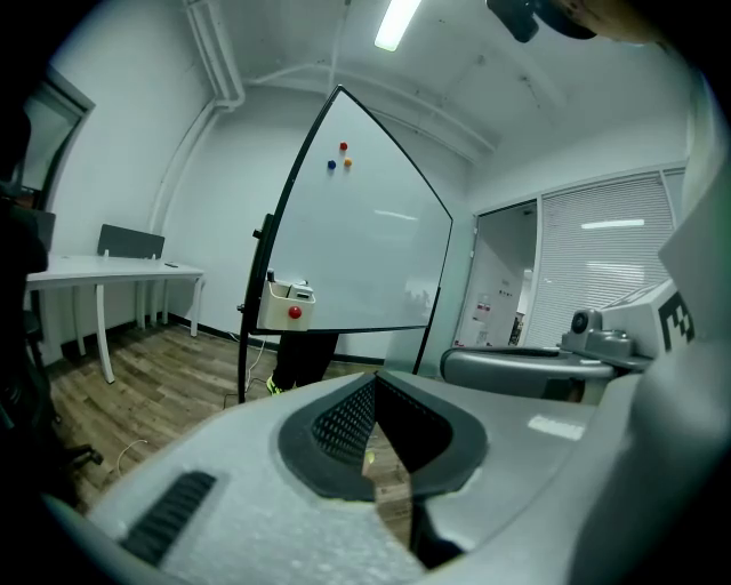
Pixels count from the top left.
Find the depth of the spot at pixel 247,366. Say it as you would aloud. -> Five feet
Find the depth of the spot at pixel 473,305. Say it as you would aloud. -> Seven feet
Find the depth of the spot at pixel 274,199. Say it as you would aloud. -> Five feet
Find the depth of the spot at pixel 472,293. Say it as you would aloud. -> Seven feet
